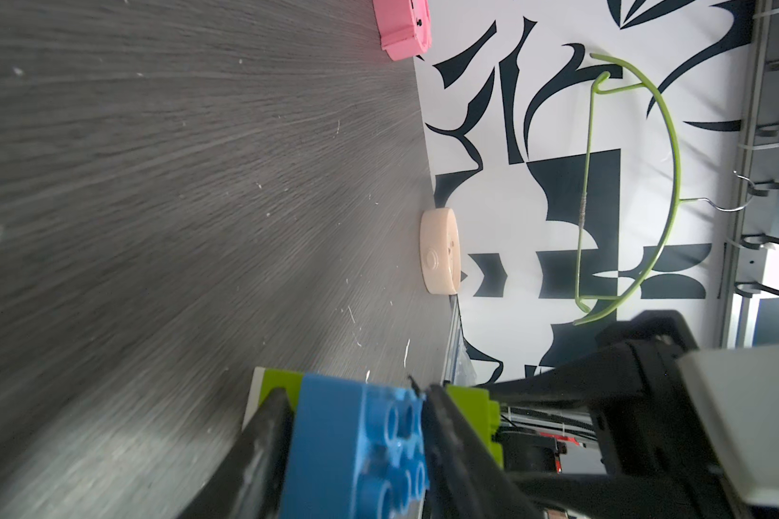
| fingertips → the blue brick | 21 millimeters |
